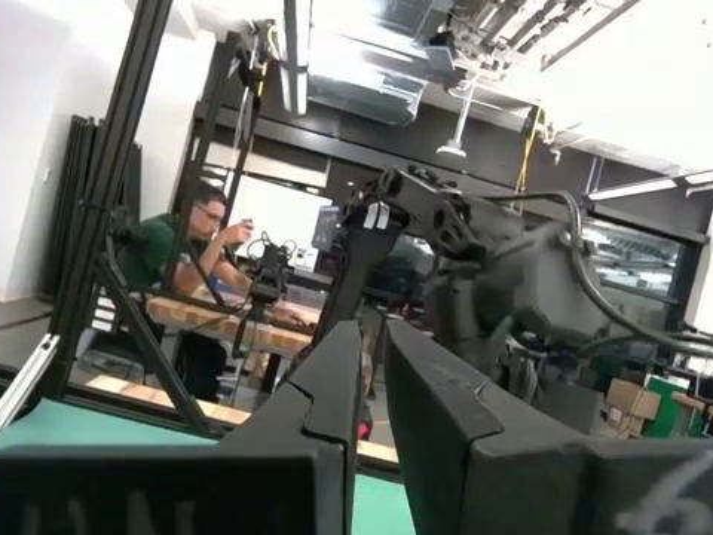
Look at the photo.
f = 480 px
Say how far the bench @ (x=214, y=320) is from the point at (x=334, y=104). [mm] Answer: 3687 millimeters.
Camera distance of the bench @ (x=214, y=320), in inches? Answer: 97.6 inches.
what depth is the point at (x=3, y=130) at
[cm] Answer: 419.6 centimeters.
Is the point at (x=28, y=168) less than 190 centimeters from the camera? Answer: Nope.
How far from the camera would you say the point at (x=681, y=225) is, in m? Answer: 5.515 meters.
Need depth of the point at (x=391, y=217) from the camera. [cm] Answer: 63.8 centimeters.
